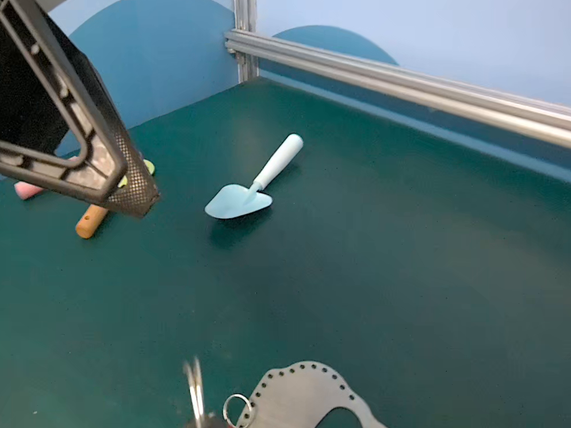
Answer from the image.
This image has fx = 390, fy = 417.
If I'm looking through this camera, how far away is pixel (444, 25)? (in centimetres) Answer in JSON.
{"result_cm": 59.5}

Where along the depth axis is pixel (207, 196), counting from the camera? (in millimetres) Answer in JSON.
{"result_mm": 531}

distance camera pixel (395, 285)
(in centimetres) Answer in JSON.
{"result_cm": 41.9}

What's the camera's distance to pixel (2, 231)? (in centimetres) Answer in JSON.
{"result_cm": 46.6}

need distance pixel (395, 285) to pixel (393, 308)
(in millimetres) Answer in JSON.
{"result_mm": 29}

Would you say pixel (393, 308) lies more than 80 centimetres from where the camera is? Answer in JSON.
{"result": false}

